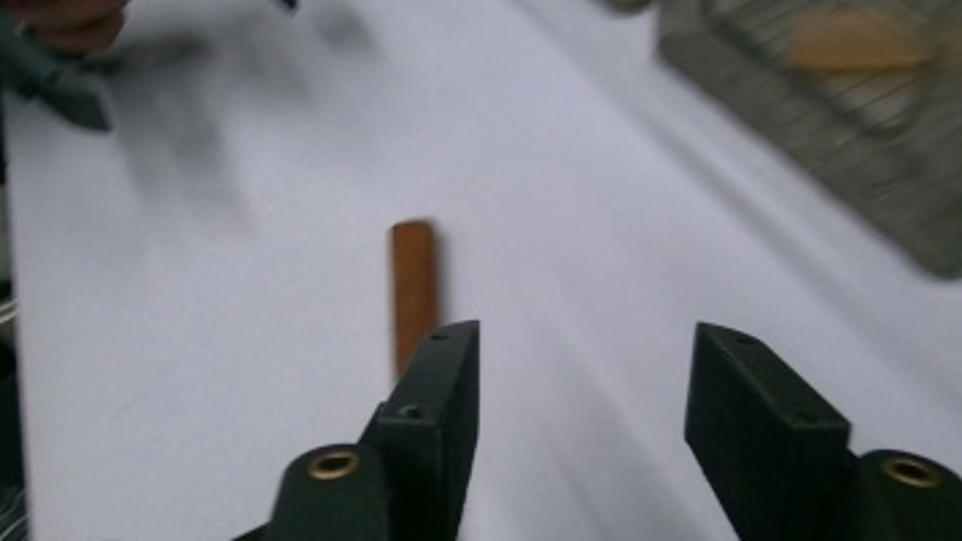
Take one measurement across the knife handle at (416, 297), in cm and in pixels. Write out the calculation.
Actual span ≈ 1.4 cm
Opposite edges: (392, 297), (437, 297)
Span in the image = 437 - 392 = 45 px
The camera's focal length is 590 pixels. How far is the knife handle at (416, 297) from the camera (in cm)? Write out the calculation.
Depth = focal length × actual span / span in the image = 590 × 1.4 / 45 = 18.4 cm
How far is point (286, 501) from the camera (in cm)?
6.1
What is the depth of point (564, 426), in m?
0.166
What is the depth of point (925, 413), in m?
0.154
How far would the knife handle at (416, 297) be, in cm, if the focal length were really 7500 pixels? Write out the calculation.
Depth = focal length × actual span / span in the image = 7500 × 1.4 / 45 = 233.3 cm
